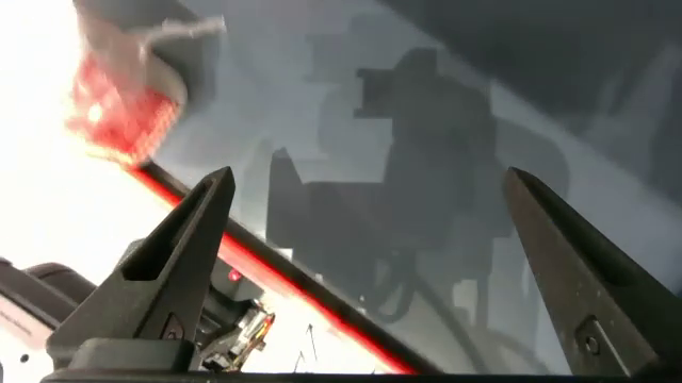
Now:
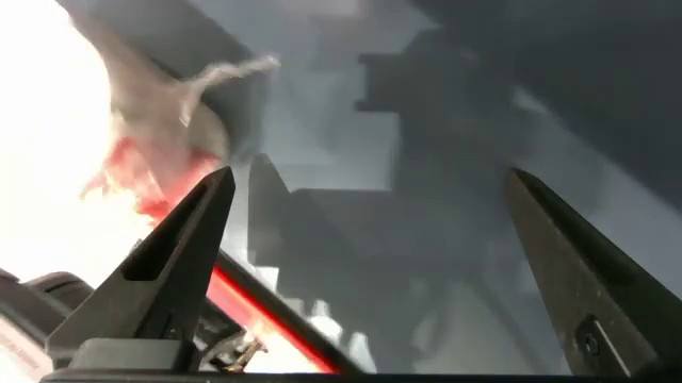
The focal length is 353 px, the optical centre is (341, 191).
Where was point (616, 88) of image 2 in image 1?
[508, 29]
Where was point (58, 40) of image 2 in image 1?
out of view
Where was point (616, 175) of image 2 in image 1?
[513, 99]
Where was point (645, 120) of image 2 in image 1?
[532, 53]
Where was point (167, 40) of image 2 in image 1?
[134, 15]
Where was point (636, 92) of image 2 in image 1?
[524, 31]
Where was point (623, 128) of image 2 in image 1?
[516, 60]
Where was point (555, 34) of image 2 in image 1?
out of view
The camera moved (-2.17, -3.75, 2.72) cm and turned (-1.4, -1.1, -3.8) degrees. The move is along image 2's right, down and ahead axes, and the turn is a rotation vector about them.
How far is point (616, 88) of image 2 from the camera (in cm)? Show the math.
Same point in image 1: (508, 29)
Lens distortion: small
With the camera's turn undone = (508, 29) rotated by (1.4, 1.1, 3.8) degrees = (529, 29)
Shift in x = 529 - 616 = -87 px
Pixels from centre = 529 - 341 = 188 px
Depth = (focal length * move right - pixels from centre * move ahead) / shift = (353 * (-2.17) - 188 * 2.72) / (-87) = (-766.01 - 511.36) / (-87) = -1277.37 / (-87) = 14.7 cm
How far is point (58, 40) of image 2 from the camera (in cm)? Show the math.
Same point in image 1: out of view, so can't triangulate
Estimated depth: about 7.6 cm
